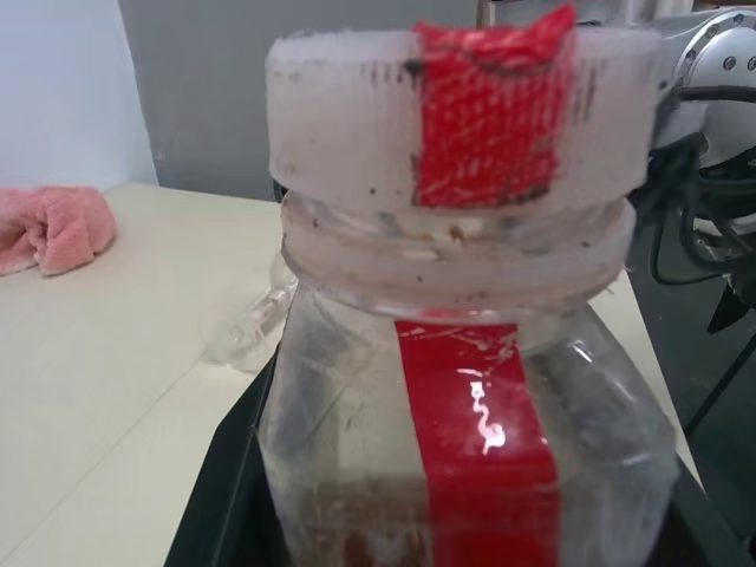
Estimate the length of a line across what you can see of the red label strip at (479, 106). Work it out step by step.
Actual size: about 1.9 cm
Opposite edges: (422, 106), (565, 106)
Size in the image = 565 - 422 = 143 px
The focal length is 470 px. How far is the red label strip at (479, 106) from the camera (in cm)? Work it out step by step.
Distance from the camera = focal length * actual size / size in the image = 470 * 1.9 / 143 = 6.2 cm
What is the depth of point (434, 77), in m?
0.06
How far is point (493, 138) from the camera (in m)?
0.07
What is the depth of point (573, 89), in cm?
6.0
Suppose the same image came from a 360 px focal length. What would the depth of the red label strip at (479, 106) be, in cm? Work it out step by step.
Distance from the camera = focal length * actual size / size in the image = 360 * 1.9 / 143 = 4.8 cm
